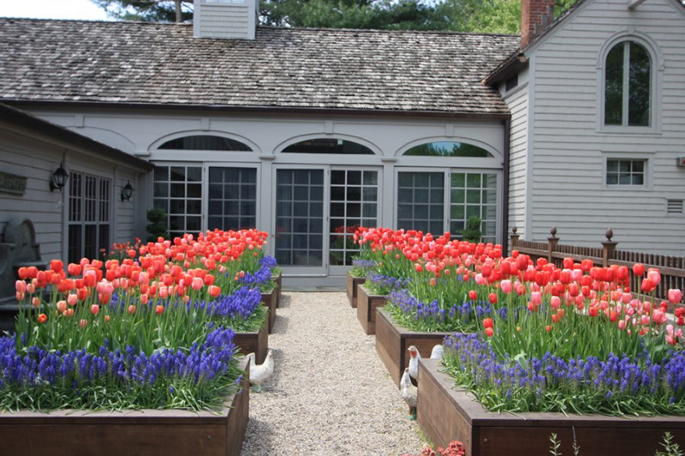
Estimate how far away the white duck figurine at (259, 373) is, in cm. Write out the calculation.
Edge pixels: (254, 353), (256, 391)
Real size ≈ 33.6 cm
Apparent size = √((256 - 254)² + (391 - 353)²) = 38 px
Focal length ≈ 670 px
Depth = focal length × real size / apparent size = 670 × 33.6 / 38 = 592.4 cm
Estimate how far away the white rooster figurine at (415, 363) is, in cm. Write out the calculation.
Edge pixels: (414, 345), (414, 381)
Real size ≈ 28.0 cm
Apparent size = 381 - 345 = 36 px
Depth = focal length × real size / apparent size = 670 × 28.0 / 36 = 521.1 cm
